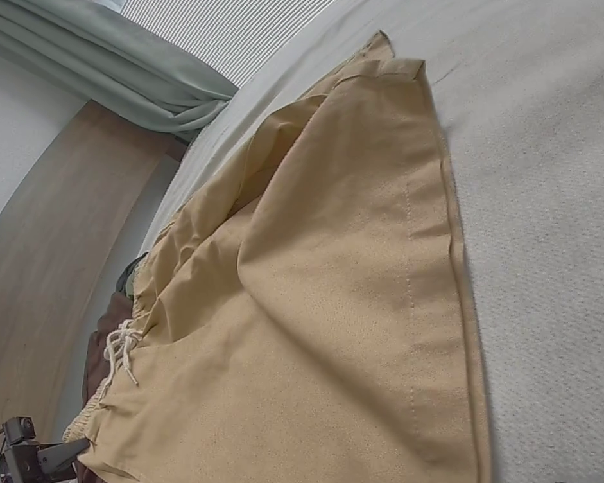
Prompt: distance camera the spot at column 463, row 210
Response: 0.133m or so.

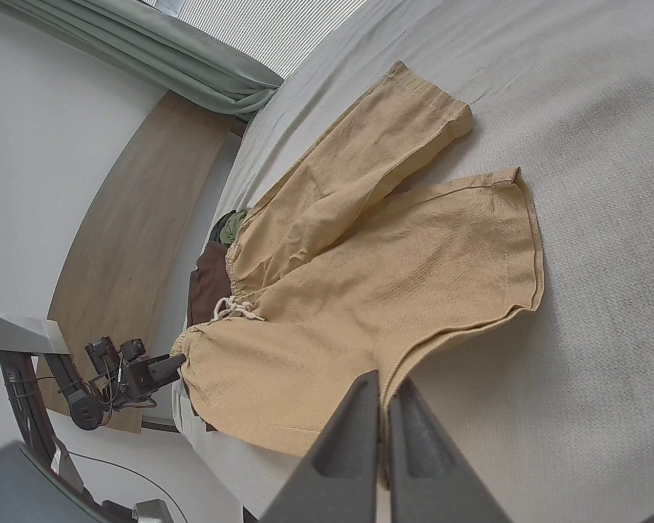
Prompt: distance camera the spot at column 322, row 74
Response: 0.657m or so.

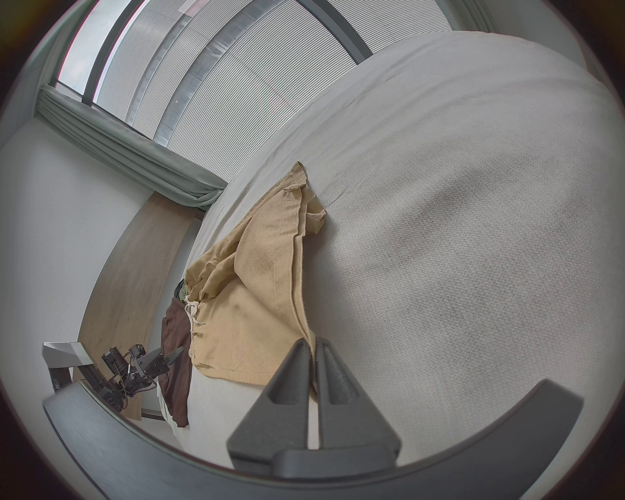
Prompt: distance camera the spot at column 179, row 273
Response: 0.922m or so.

